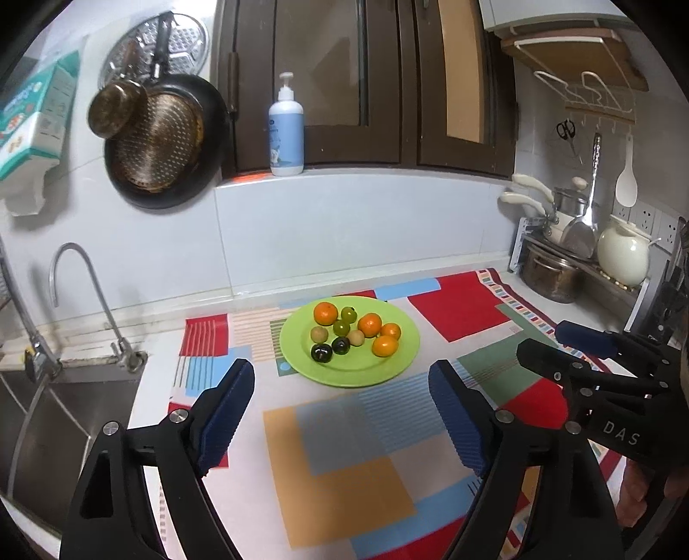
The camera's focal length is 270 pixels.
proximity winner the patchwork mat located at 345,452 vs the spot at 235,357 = The patchwork mat located at 345,452
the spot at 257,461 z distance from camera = 23.8 centimeters
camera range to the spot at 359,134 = 45.4 centimeters
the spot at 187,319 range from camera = 43.4 centimeters
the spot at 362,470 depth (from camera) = 23.4 centimeters
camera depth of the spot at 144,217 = 34.3 centimeters
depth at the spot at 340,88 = 41.0 centimeters
